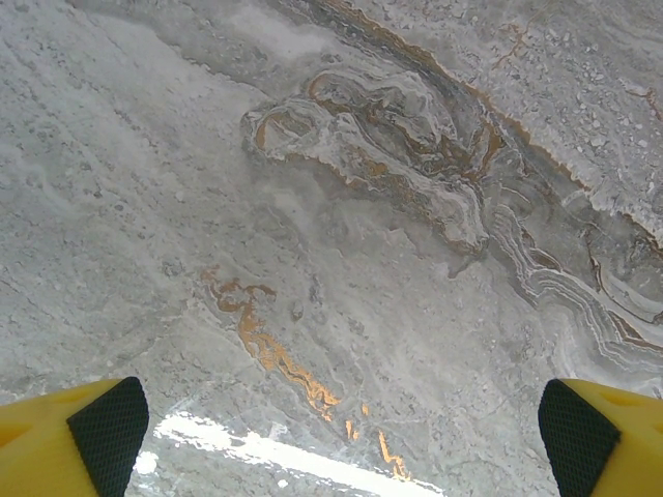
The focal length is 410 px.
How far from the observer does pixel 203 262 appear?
0.15 m

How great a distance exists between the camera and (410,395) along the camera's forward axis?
0.532ft

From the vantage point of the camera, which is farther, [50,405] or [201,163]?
[201,163]

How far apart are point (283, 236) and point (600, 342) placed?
0.14 metres

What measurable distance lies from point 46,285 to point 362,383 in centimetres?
11.9

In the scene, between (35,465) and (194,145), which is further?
(194,145)

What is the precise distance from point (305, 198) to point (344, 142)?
2.6 centimetres

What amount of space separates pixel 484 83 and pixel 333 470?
0.541 feet

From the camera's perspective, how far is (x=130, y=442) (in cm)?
8.9

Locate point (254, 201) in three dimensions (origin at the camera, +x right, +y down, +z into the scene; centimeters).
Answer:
(-3.0, -1.8, 14.9)

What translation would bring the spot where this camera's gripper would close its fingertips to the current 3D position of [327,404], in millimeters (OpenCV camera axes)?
(-5, 25, 64)

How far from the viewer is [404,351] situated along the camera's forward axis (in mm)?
161

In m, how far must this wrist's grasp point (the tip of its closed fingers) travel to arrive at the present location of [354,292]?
0.07

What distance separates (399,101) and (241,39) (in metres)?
0.06

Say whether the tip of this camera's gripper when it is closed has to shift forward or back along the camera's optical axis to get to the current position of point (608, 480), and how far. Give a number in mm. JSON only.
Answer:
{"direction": "back", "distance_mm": 21}

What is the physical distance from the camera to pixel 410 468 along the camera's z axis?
163 millimetres

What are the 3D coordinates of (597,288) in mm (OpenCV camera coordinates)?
(113, 17, 174)

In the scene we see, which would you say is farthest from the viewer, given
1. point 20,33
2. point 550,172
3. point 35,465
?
point 550,172

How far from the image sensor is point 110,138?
0.14 metres

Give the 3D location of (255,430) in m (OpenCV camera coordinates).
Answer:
(-0.031, 0.068, 0.152)

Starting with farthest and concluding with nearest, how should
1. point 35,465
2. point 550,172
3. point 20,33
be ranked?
1. point 550,172
2. point 20,33
3. point 35,465

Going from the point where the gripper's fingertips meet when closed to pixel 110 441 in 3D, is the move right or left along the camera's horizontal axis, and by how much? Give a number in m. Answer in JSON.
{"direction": "left", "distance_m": 0.047}

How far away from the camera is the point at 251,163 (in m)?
0.15

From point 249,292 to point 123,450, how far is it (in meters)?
0.07

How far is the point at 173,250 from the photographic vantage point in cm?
14.5

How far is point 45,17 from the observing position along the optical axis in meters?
0.14

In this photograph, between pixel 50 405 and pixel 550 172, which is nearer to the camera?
pixel 50 405
